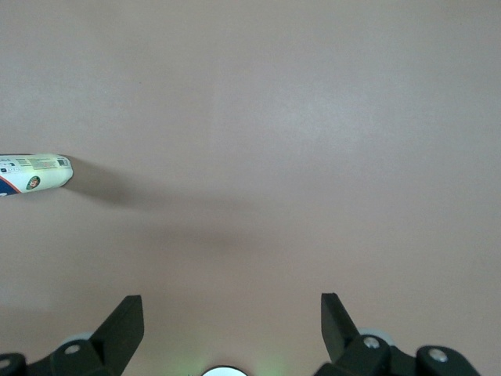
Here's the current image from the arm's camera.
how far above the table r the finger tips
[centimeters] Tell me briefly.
The drop is 48.6 cm.

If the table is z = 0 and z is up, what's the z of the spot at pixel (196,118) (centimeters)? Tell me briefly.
Its height is 0.0 cm.

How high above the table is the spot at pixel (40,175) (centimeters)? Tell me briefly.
Its height is 9.7 cm.

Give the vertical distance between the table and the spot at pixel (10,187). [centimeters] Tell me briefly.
Its height is 15.6 cm.

